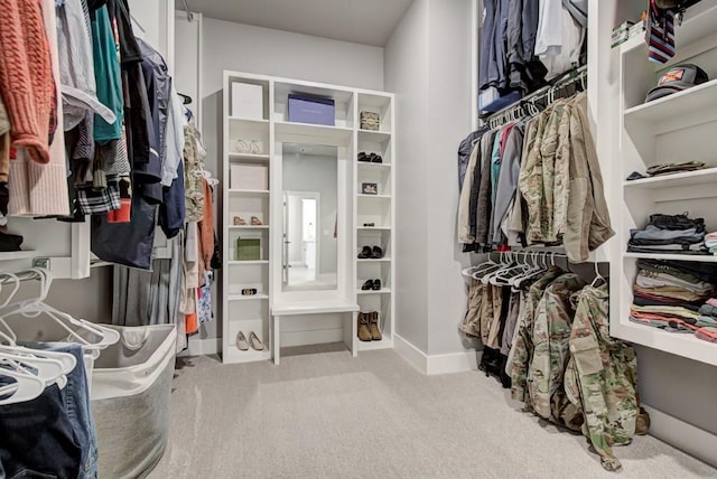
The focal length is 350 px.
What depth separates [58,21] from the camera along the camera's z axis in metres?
0.89

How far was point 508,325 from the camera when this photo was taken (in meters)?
2.27

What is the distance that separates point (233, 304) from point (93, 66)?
241 centimetres

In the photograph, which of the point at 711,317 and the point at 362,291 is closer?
the point at 711,317

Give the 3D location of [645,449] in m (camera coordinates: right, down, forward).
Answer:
(1.39, 1.01, 1.66)

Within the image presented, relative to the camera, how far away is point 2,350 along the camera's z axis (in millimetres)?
855

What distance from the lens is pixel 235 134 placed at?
309 centimetres

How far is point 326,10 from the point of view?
295 centimetres

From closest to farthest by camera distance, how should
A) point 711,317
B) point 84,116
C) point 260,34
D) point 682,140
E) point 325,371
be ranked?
point 84,116, point 711,317, point 682,140, point 325,371, point 260,34

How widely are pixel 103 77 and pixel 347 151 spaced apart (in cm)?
240

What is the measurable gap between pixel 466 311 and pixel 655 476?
1.38 meters

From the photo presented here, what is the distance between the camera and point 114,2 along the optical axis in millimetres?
1161

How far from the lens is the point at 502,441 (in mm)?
1720

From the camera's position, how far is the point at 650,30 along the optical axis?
58.9 inches

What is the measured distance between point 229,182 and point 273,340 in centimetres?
138

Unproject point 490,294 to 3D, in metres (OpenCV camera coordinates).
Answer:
(0.95, 0.40, 2.48)

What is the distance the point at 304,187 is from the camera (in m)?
3.25

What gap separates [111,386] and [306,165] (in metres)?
2.36

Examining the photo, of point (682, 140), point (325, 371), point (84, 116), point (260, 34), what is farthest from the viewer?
point (260, 34)

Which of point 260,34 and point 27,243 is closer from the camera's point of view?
point 27,243

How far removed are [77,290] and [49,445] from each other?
5.16ft

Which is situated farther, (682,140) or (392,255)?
(392,255)

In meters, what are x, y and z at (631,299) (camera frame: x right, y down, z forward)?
(1.37, 0.30, 1.74)
